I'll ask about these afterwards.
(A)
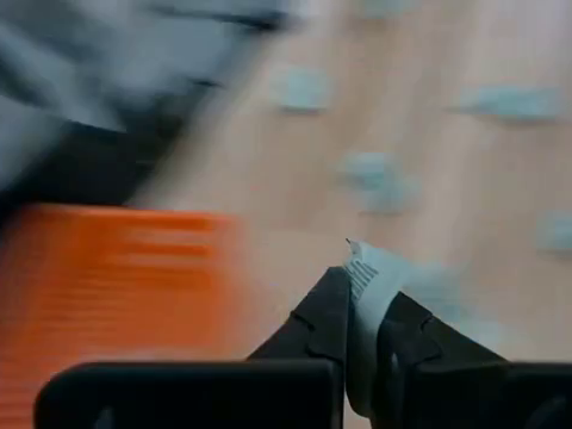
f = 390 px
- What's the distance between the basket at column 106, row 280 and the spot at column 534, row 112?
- 12.2 in
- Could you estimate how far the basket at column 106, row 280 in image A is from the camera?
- 9.7 in
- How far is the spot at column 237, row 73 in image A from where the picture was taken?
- 14.7 in
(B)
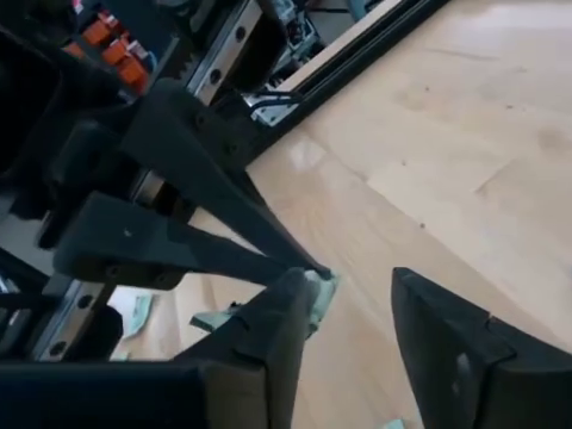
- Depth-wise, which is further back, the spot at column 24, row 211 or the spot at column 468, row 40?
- the spot at column 468, row 40
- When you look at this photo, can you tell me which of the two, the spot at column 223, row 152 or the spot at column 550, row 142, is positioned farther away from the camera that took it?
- the spot at column 550, row 142
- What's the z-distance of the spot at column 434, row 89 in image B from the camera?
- 15.8 in
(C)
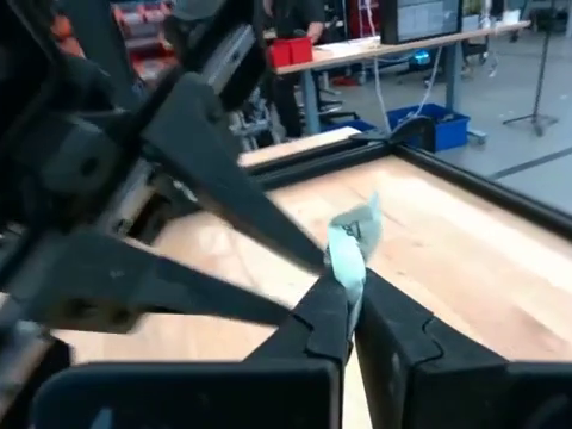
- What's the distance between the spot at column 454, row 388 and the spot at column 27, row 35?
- 5.3 in
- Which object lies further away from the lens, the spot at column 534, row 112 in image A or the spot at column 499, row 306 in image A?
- the spot at column 534, row 112 in image A
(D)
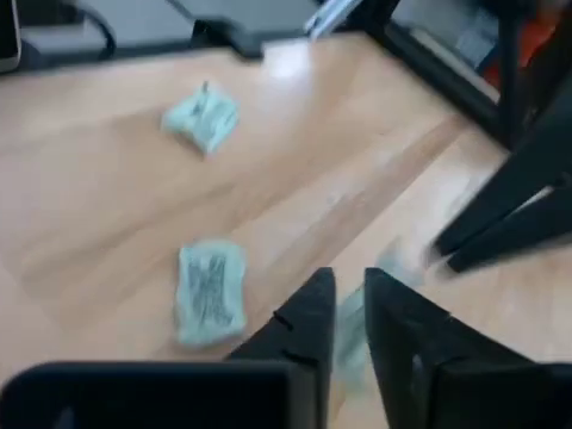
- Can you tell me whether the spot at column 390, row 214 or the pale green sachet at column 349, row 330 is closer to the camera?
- the pale green sachet at column 349, row 330
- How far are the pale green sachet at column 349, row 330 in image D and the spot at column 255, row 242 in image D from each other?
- 2.5 in
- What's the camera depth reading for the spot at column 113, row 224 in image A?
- 9.1 in
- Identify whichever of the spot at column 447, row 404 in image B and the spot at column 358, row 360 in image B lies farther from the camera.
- the spot at column 358, row 360 in image B
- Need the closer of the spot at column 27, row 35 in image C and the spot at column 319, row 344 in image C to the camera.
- the spot at column 319, row 344 in image C
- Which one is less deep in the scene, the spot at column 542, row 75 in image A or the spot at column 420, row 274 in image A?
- the spot at column 420, row 274 in image A
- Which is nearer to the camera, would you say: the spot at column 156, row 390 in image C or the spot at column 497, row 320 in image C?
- the spot at column 156, row 390 in image C
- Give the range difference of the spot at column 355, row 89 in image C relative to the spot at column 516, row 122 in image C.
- 30.2 in
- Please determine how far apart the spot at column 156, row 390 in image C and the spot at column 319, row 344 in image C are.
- 1.3 in
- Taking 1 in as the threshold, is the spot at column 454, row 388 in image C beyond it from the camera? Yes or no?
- yes
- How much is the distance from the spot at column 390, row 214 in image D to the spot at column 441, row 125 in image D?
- 7.5 in
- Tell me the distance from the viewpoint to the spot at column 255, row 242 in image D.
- 7.9 in
